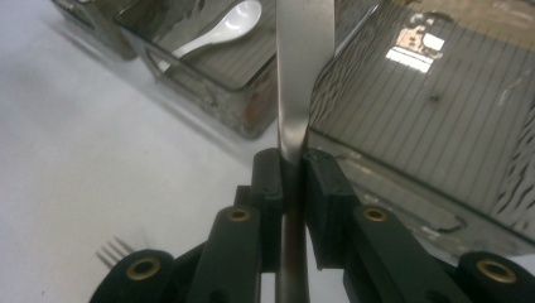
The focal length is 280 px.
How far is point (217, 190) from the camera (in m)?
0.24
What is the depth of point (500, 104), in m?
0.25
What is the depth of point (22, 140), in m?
0.29
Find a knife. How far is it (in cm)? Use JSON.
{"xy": [305, 15], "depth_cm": 8.5}
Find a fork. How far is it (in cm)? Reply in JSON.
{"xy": [110, 255], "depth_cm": 22.6}
